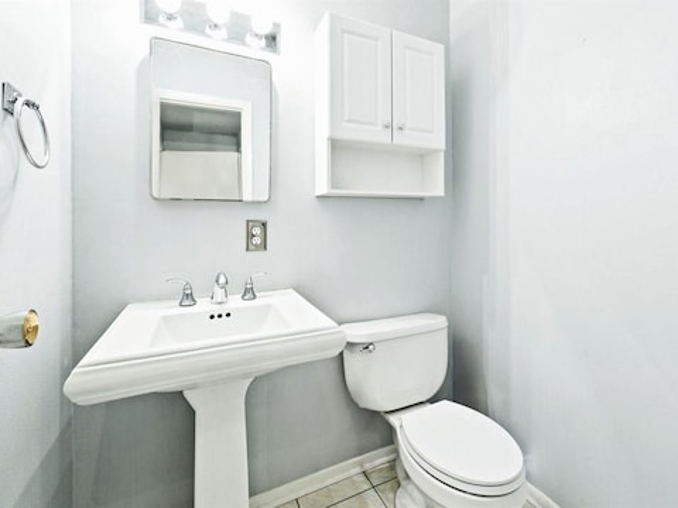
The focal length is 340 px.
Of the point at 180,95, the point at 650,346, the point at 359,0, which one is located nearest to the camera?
the point at 650,346

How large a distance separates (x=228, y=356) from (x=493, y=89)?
1.53 m

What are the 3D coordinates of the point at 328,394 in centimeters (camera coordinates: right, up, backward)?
(-4, -62, -151)

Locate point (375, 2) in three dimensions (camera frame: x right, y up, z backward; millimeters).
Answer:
(172, 1170, -1578)

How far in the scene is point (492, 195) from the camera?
153cm

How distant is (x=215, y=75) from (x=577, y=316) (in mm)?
1583

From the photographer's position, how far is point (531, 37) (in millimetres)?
1335

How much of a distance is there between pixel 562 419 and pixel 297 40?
1.81 meters

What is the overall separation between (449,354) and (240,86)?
1.59m

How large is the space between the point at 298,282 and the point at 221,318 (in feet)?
1.17

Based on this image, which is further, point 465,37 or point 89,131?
point 465,37

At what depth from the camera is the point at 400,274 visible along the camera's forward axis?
1651 mm

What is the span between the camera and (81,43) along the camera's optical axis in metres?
1.13

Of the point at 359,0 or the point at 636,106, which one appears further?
the point at 359,0

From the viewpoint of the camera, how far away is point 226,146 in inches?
50.9

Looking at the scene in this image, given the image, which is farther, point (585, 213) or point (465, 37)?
point (465, 37)

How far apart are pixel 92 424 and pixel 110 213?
0.70 m

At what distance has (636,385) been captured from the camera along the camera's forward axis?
1.04 meters

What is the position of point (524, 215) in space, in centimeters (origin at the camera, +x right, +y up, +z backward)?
(77, 16, -138)

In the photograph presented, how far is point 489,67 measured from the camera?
152cm

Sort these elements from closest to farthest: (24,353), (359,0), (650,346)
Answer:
(24,353), (650,346), (359,0)

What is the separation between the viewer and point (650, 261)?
3.28 feet

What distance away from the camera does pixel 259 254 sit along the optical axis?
4.46 feet
